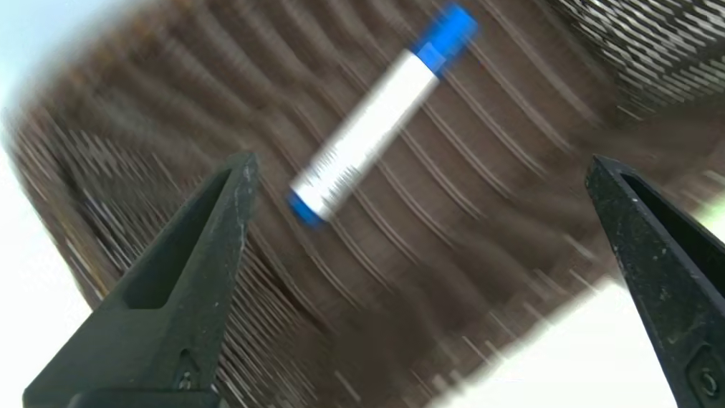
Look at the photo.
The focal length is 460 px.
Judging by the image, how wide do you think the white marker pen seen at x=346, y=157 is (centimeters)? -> The white marker pen seen at x=346, y=157: about 2.8 centimeters.
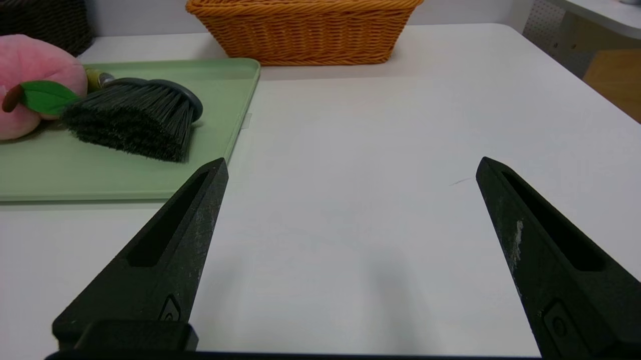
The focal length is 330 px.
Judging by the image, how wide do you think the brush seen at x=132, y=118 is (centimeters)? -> The brush seen at x=132, y=118: about 7.5 centimeters.
